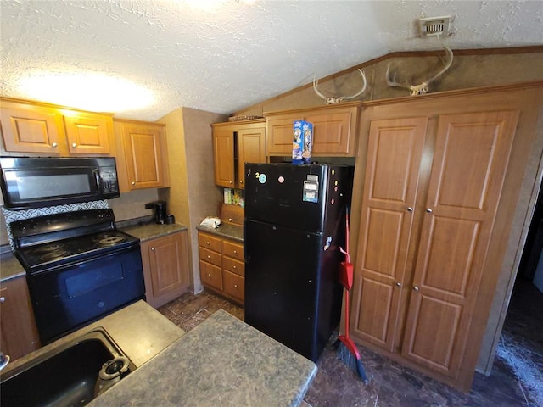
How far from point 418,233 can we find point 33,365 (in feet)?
6.88

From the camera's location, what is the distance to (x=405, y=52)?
5.71 feet

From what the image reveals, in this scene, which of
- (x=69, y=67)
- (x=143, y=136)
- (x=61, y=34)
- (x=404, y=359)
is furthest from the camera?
(x=143, y=136)

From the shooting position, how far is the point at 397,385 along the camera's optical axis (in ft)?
5.57

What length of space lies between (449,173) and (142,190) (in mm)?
3049

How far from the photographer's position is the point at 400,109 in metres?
1.56

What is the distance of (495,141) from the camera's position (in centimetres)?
131

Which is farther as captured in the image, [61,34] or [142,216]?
[142,216]

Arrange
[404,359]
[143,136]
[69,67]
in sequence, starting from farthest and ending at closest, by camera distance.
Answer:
[143,136]
[404,359]
[69,67]

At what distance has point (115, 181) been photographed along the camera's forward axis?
7.39 ft

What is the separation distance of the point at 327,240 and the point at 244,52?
1460 millimetres

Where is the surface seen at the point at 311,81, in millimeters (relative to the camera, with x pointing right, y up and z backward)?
(391, 1181, -2195)

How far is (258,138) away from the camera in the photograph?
7.65ft

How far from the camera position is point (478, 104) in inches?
52.3

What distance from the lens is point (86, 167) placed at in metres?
2.04

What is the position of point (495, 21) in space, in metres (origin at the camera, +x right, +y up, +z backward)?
(1.20, 0.97, -1.21)

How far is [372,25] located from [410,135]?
0.72 meters

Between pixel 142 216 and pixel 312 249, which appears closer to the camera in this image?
pixel 312 249

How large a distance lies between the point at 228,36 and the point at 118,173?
69.0 inches

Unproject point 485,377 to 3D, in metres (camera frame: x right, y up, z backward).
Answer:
(1.65, -1.34, -1.74)

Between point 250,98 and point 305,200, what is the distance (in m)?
1.49

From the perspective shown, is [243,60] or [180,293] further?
[180,293]

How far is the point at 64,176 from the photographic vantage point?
1.94 meters
